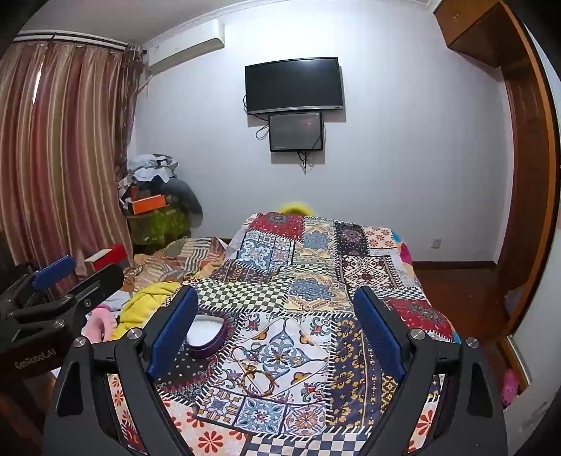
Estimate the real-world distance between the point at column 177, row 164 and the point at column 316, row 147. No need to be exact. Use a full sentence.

distance from the point at column 177, row 164 to the point at column 316, row 147 is roughly 1.2 m

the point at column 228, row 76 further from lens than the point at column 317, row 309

Yes.

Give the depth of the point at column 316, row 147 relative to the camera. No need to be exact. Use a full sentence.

The point at column 316, row 147 lies at roughly 1.4 m from the camera.

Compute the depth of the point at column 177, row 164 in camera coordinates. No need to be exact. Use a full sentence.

The image puts the point at column 177, row 164 at a depth of 1.7 m.

